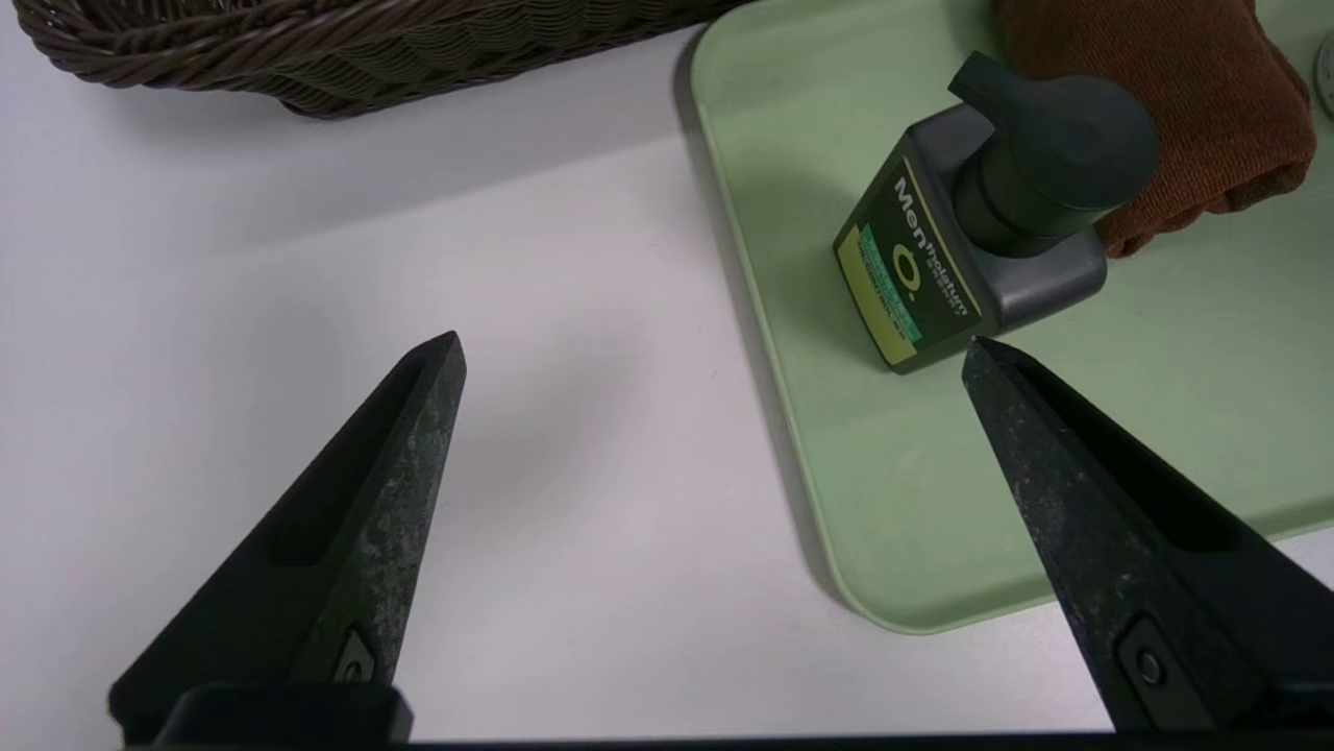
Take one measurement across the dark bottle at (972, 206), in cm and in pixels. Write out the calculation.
Actual size ≈ 6.7 cm
Opposite edges: (893, 152), (1097, 290)
Size in the image = √((1097 − 893)² + (290 − 152)²) = 246 px
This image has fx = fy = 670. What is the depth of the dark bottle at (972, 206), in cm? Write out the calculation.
Distance = focal length × actual size / size in the image = 670 × 6.7 / 246 = 18.2 cm
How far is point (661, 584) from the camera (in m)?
0.269
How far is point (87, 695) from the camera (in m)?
0.270
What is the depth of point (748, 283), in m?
0.274
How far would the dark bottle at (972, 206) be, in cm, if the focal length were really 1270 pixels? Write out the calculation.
Distance = focal length × actual size / size in the image = 1270 × 6.7 / 246 = 34.6 cm
